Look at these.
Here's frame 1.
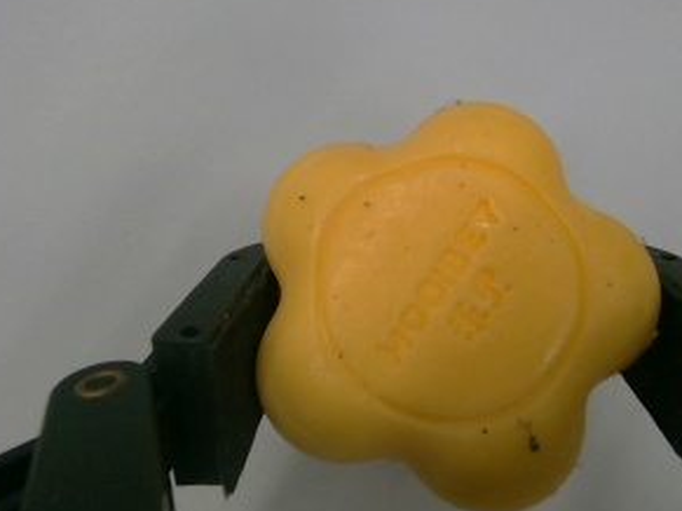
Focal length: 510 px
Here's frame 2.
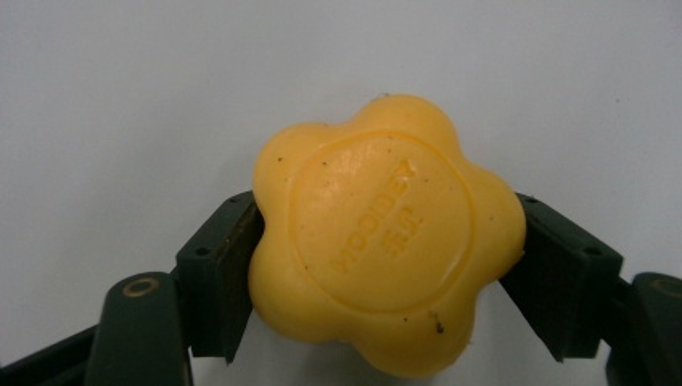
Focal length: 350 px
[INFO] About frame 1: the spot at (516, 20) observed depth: 15.5 centimeters
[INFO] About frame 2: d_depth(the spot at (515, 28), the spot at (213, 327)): 5.1 centimeters
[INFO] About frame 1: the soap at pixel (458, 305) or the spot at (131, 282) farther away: The spot at (131, 282)
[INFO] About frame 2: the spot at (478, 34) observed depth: 11.9 centimeters
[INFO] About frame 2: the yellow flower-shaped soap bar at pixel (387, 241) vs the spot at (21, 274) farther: The spot at (21, 274)
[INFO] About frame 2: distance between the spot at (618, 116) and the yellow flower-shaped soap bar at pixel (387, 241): 9.8 centimeters
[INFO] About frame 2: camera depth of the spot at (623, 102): 11.2 centimeters
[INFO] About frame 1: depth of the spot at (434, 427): 6.7 centimeters
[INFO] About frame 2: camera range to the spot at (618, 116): 11.1 centimeters
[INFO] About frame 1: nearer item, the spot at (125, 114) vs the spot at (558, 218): The spot at (558, 218)
